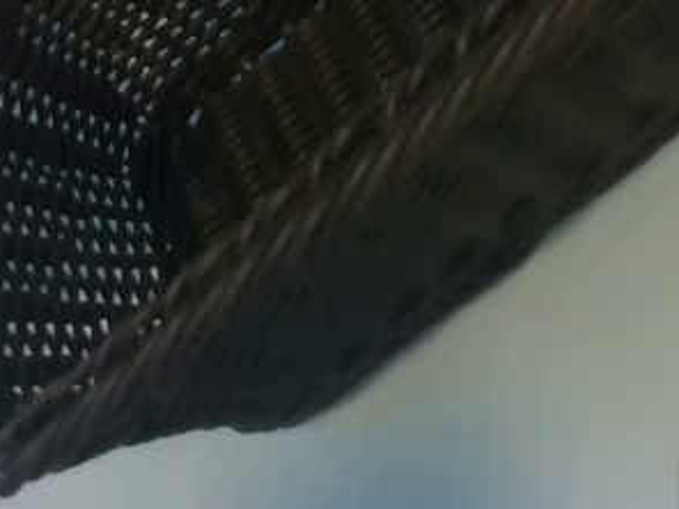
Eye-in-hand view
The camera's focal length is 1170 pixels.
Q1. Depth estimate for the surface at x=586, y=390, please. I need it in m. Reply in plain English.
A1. Along the camera's viewing axis, the surface at x=586, y=390 is 0.292 metres out.

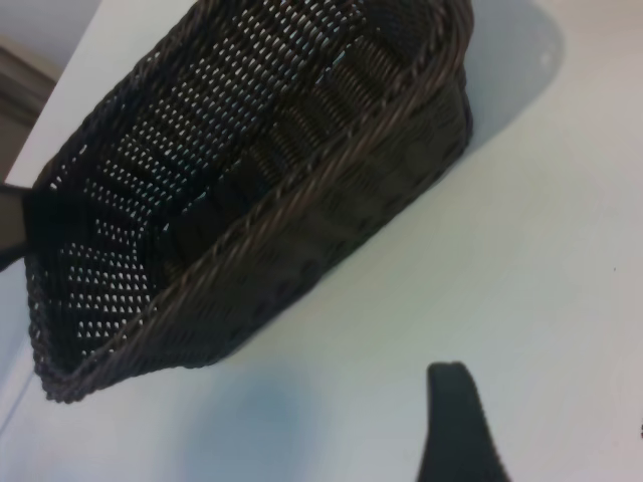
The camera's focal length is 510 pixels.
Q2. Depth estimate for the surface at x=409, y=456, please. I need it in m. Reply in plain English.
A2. Along the camera's viewing axis, the surface at x=409, y=456 is 0.244 metres out.

